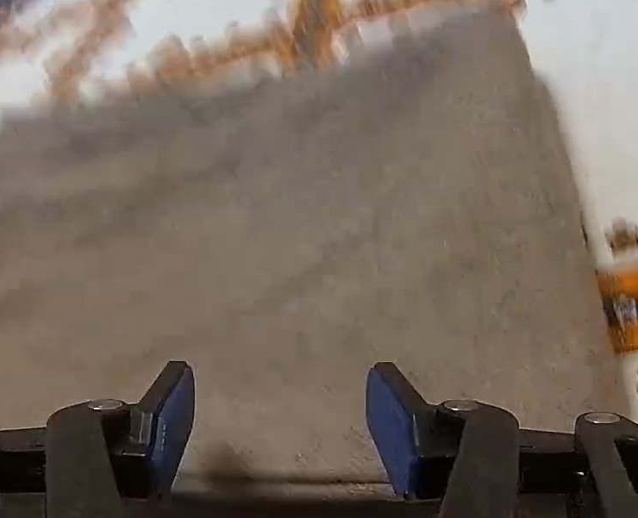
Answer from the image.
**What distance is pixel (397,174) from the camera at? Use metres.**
0.185 metres

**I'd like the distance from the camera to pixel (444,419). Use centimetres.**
9.4 centimetres

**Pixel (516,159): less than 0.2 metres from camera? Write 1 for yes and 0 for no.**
1

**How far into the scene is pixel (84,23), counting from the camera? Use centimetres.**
46.3 centimetres

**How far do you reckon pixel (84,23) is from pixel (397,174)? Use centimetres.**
38.4 centimetres

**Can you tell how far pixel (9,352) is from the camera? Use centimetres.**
21.0 centimetres

